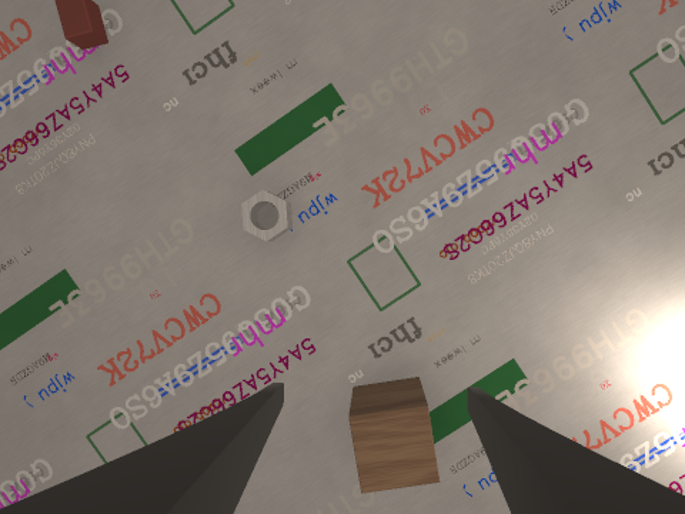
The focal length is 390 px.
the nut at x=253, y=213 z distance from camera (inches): 13.7
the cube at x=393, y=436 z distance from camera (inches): 11.7
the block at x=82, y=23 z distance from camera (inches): 13.5
